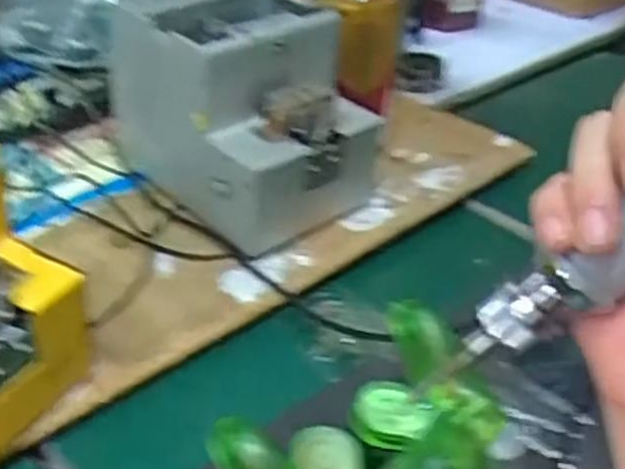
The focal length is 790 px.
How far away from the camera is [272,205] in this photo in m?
0.574

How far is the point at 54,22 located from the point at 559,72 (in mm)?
569

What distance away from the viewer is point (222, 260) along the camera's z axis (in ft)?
1.874

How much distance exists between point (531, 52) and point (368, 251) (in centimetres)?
64.6

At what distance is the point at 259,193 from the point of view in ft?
1.820

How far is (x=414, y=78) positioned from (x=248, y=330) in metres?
0.414

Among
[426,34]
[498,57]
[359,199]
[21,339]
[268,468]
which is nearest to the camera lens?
[268,468]

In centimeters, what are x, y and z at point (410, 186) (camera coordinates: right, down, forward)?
(8.2, -4.0, 68.0)

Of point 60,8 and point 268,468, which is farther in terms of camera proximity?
point 60,8

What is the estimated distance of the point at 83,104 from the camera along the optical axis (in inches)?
27.64

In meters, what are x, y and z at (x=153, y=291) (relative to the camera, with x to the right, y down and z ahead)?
(-0.112, 0.040, 0.550)

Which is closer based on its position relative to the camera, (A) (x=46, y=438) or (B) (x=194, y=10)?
(A) (x=46, y=438)

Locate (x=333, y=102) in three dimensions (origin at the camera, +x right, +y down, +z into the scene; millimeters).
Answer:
(15, -96, 578)

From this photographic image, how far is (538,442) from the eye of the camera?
1.420 ft

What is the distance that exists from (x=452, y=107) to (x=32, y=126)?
0.415m

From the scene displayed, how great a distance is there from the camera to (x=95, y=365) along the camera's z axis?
47.7 cm

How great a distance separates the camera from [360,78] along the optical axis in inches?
26.31

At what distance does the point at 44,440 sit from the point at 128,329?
0.098 metres

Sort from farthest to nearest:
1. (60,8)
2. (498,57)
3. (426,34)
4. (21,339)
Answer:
(498,57) > (426,34) > (60,8) > (21,339)

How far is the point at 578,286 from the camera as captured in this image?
0.280 metres

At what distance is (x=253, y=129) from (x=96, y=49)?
0.916 feet

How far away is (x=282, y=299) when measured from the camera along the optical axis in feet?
1.814
